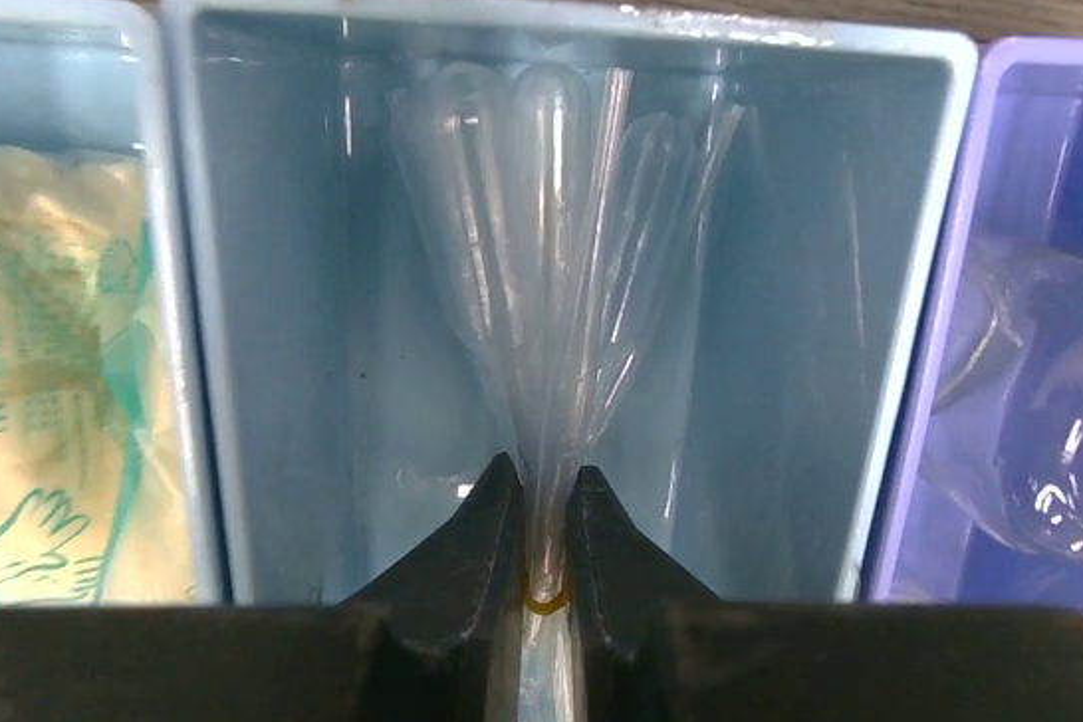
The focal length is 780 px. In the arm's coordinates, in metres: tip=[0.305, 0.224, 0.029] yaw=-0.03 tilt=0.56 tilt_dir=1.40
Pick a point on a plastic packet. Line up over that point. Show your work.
Plastic packet: pixel (52, 500)
Going straight down, the gripper lands at: (545, 485)
Offset right in the image: about -0.073 m
Offset up in the image: about 0.014 m
Image right, in the arm's axes = (cos(yaw), sin(yaw)) = (cos(-0.03), sin(-0.03)) = (1.000, -0.030)
Image up, in the arm's axes = (-sin(yaw), cos(yaw)) = (0.030, 1.000)
Move = offset right * image right + offset up * image up = -0.073 * (1.000, -0.030) + 0.014 * (0.030, 1.000) = (-0.073, 0.016) m
New position = tip + move = (0.305, 0.224) + (-0.073, 0.016) = (0.232, 0.240) m
Length of the move = sqrt((-0.073)^2 + 0.016^2) = 0.075 m
Already lined up (within 0.02 m)? 0.075 >= 0.02, so no
